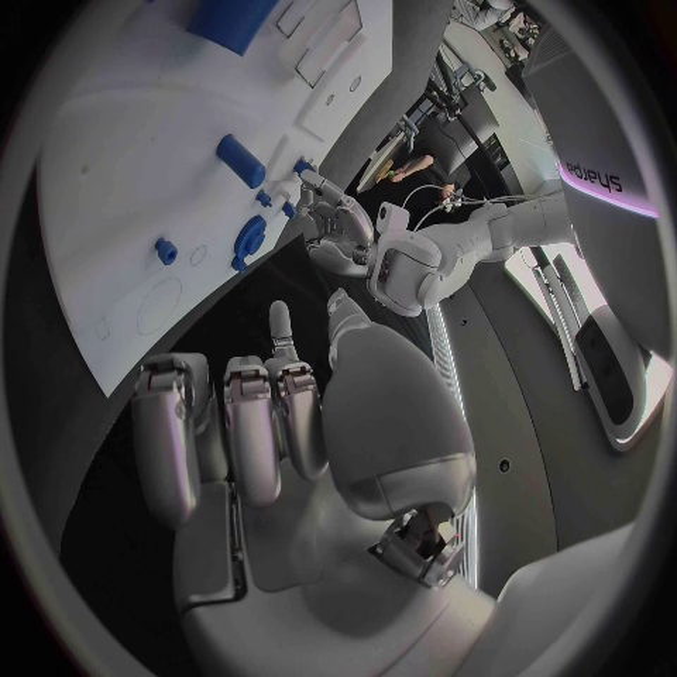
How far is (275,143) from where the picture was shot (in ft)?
0.530

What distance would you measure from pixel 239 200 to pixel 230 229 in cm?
3.7

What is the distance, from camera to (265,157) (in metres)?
0.166

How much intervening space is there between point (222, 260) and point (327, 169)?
313 mm

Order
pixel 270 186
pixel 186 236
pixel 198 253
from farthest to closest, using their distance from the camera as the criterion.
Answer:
pixel 270 186 → pixel 198 253 → pixel 186 236

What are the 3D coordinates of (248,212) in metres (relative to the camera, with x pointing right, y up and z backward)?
(-0.110, 0.132, -0.216)

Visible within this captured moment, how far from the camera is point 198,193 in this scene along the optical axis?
0.106 metres

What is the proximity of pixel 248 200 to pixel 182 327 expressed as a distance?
184mm

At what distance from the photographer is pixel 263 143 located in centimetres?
14.6

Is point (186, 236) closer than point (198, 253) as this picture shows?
Yes

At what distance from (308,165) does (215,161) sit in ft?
0.533

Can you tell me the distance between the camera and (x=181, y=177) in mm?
82

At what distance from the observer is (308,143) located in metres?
0.208

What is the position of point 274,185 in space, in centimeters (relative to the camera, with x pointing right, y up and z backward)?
(-8.2, 17.1, -22.8)

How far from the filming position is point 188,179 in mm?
89

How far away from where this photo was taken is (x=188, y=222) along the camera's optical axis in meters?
0.115

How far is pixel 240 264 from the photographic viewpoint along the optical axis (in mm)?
269

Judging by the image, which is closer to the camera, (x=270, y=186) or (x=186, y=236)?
(x=186, y=236)

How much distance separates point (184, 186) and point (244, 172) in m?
0.044

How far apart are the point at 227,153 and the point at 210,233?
0.277 feet

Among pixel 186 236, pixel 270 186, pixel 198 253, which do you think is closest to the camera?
pixel 186 236

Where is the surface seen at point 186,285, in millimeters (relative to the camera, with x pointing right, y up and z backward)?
(-174, 50, -185)
